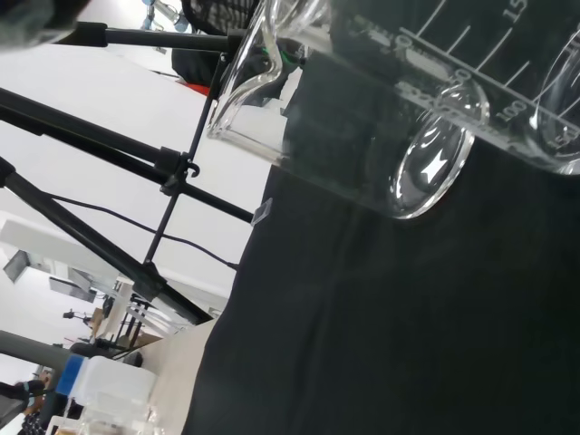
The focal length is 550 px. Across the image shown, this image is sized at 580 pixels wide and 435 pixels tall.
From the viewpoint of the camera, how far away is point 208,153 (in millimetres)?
2152

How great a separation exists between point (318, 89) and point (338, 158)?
0.111ft

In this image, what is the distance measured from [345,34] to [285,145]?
95 millimetres

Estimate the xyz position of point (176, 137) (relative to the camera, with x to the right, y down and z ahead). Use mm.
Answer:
(-445, -312, 2135)

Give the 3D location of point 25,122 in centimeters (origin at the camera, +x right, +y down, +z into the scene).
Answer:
(-35.4, -12.7, 74.4)

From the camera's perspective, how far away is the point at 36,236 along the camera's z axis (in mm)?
2094

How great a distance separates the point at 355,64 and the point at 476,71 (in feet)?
0.101

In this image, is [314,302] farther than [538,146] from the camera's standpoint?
Yes

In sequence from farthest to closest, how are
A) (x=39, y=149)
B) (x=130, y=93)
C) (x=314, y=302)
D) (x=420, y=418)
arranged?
(x=130, y=93) > (x=39, y=149) > (x=314, y=302) > (x=420, y=418)

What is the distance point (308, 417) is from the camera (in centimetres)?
26.7

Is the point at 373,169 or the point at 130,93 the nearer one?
the point at 373,169

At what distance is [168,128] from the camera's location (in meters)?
2.146

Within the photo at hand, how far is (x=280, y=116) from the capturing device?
0.218 m

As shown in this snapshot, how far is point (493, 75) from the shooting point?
0.135 meters

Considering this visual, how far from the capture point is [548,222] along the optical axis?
0.548 feet

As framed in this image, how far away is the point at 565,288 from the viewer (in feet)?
0.497

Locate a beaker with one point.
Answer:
(362, 101)

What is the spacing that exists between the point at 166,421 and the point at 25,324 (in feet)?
16.010
